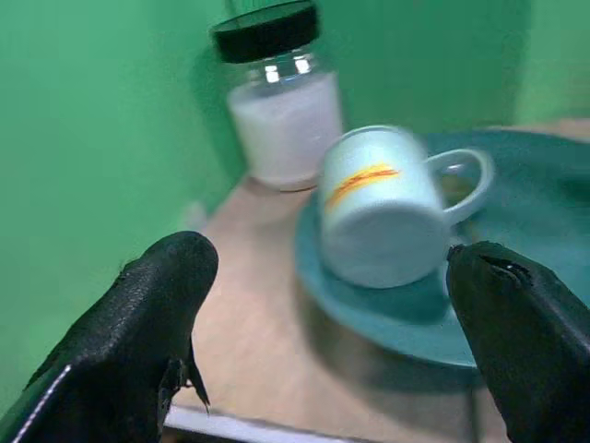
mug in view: True.
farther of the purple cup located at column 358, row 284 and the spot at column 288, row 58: Not in the image.
